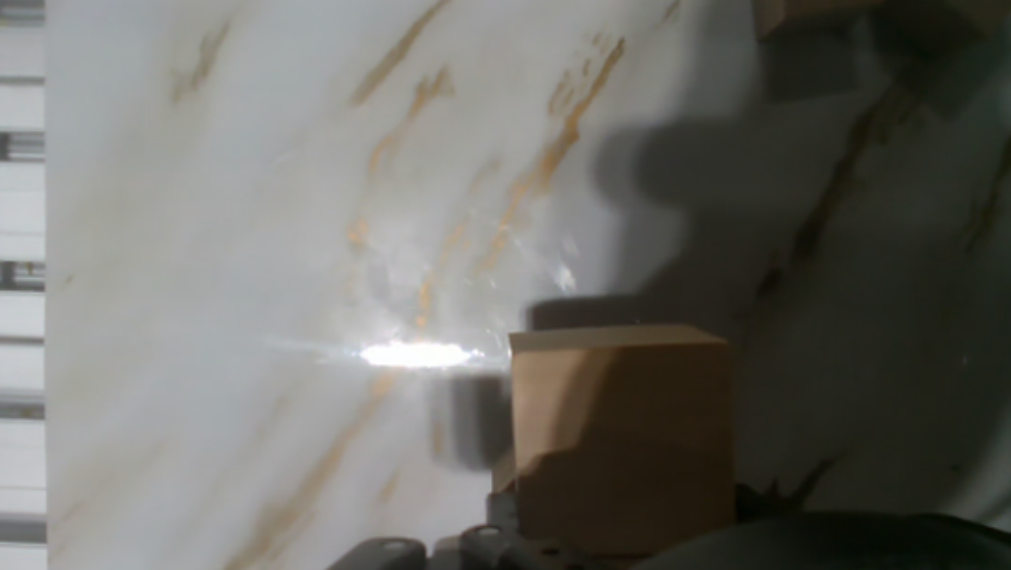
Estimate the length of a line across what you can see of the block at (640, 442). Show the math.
Physical span ≈ 5.0 cm
Opposite edges: (514, 442), (732, 442)
Span in pixels = 732 − 514 = 218 px
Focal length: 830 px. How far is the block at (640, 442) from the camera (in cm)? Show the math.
Distance from the camera = focal length × physical span ÷ span in pixels = 830 × 5.0 ÷ 218 = 19.0 cm
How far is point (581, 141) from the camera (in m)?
0.283
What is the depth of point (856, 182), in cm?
28.1
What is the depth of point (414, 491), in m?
0.293
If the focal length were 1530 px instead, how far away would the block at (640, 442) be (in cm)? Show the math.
Distance from the camera = focal length × physical span ÷ span in pixels = 1530 × 5.0 ÷ 218 = 35.1 cm
